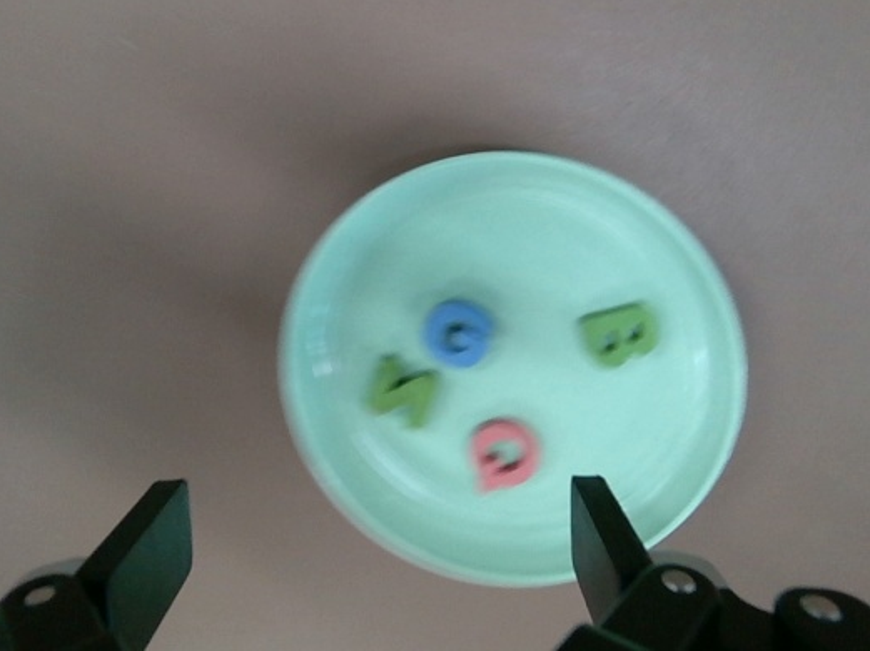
Query: Depth reading at the green p-like letter at (x=622, y=333)? (Unit: centimeters) Roughly is fine.
Result: 28 centimeters.
Query: Depth reading at the green plate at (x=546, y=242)? (Unit: centimeters) Roughly is fine.
Result: 29 centimeters.
Query: To center the green p-like letter at (x=622, y=333) on the gripper's axis, what sideways and vertical motion is required? (Unit: centimeters) Roughly is fine.
Result: 10 centimeters to the right / 1 centimeter up.
